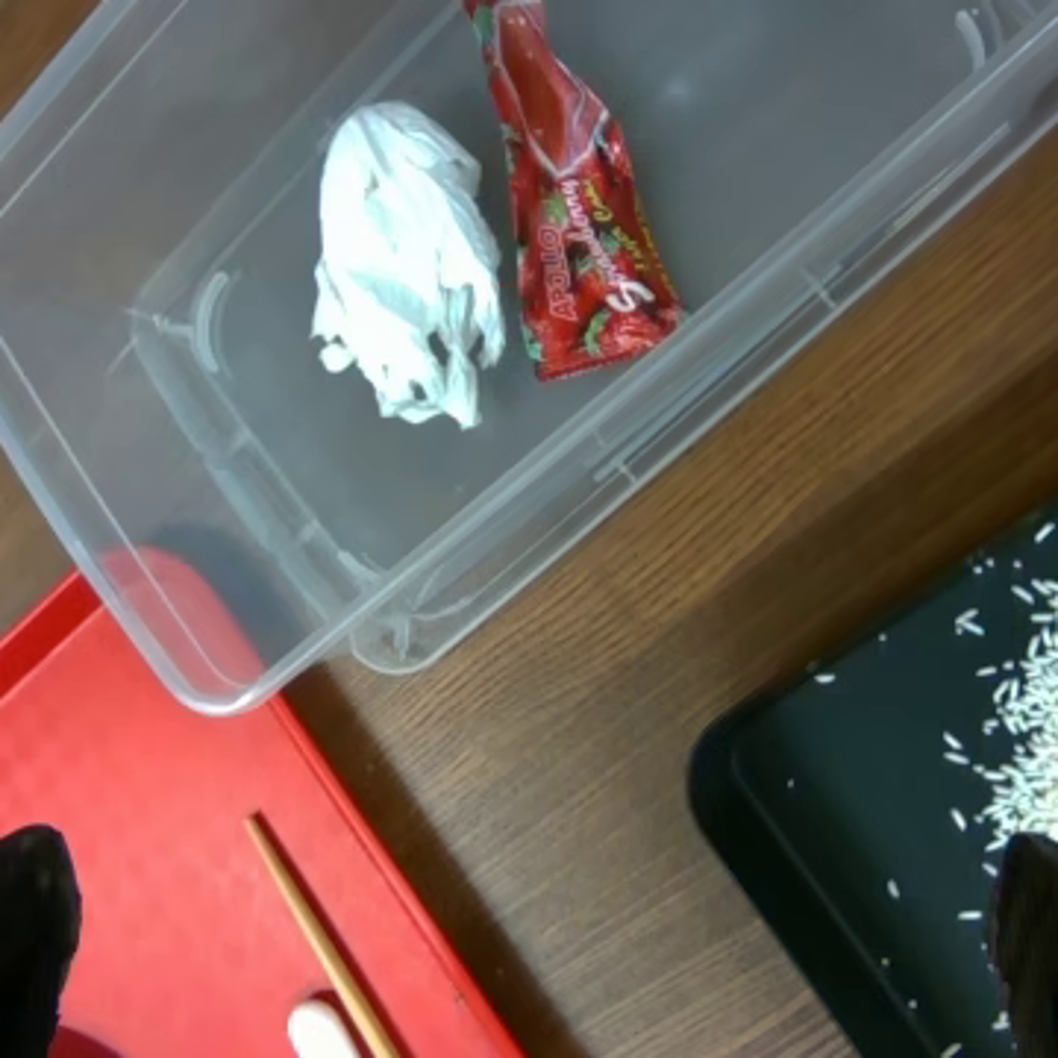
To fit around the white tissue @ 407,265, the fingers should spread 0.060 m.
The longest measurement of the white tissue @ 407,265 is around 0.099 m.
The white tissue @ 407,265 lies at a distance from the black tray @ 824,783 of about 0.217 m.
